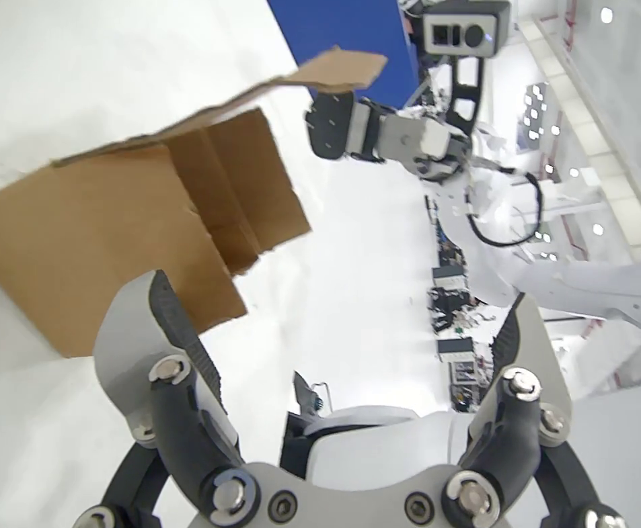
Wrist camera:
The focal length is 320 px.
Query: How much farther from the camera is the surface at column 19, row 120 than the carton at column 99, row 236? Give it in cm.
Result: 4.1 cm
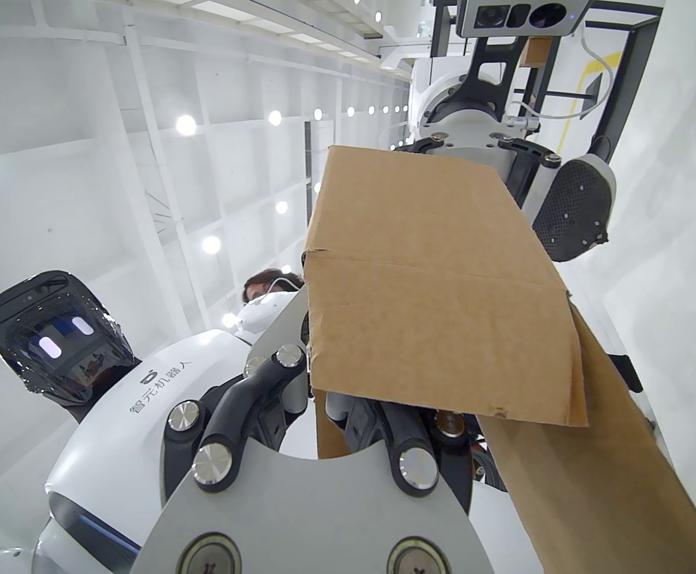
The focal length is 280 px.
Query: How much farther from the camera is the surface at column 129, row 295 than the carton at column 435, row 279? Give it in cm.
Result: 303.0 cm
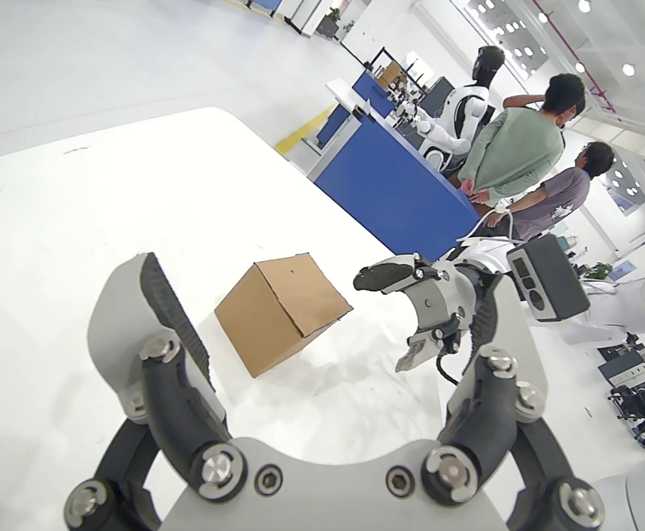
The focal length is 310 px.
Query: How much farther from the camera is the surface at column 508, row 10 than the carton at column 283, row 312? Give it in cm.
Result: 520.9 cm
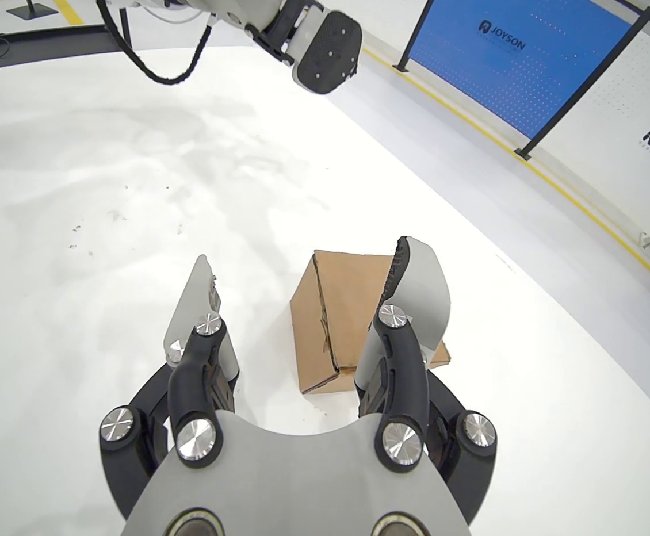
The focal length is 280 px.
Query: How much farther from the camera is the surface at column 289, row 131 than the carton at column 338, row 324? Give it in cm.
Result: 23.4 cm
